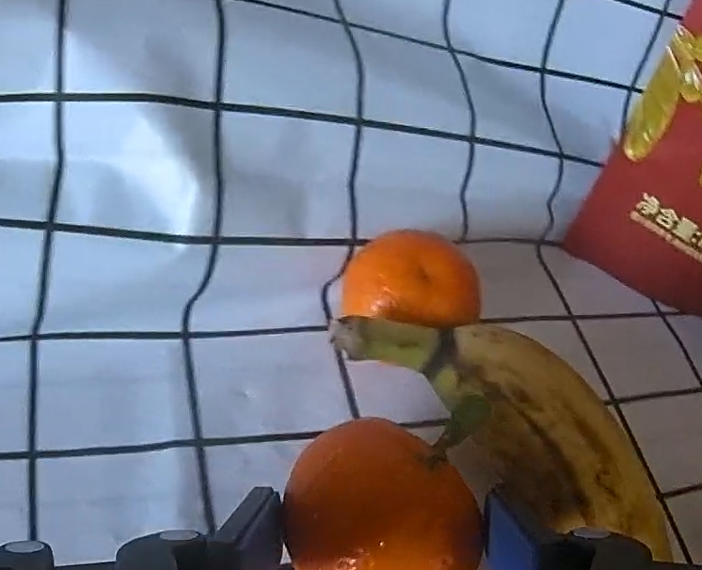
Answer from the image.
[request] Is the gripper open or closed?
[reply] Open, around an orange fruit
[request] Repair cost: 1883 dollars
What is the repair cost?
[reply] 1883 dollars
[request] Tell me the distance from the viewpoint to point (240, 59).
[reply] 19.7cm
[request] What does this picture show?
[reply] Two orange citrus fruits and a banana lie on a white cloth with a dark grid pattern, with a red package at the right edge.
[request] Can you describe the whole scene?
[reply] A gripper at the bottom of the view has its jaws on either side of an orange citrus fruit with a green leaf or stem. A browning banana and another orange fruit are just beyond it on a white surface with dark grid lines. Part of a red package with yellow pictures and pale printed writing shows at the right.
